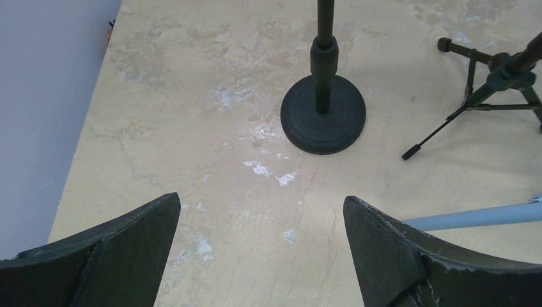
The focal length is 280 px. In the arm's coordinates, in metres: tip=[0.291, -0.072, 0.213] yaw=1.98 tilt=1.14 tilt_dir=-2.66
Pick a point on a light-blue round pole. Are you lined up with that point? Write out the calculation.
Light-blue round pole: at (522, 212)
Going straight down, the gripper lands at: (293, 222)
Error right in the picture ≈ 0.172 m
Error up in the picture ≈ -0.001 m
Picture right, in the arm's axes = (cos(yaw), sin(yaw)) = (cos(1.98), sin(1.98)) = (-0.398, 0.917)
Picture up, in the arm's axes = (-sin(yaw), cos(yaw)) = (-0.917, -0.398)
Move = error right * picture right + error up * picture up = 0.172 * (-0.398, 0.917) + (-0.001) * (-0.917, -0.398) = (-0.068, 0.158) m
Goal = tip + move = (0.291, -0.072) + (-0.068, 0.158) = (0.223, 0.086) m
Distance to move = sqrt((-0.068)^2 + 0.158^2) = 0.172 m
Lined up (within 0.02 m)? 0.172 >= 0.02, so no
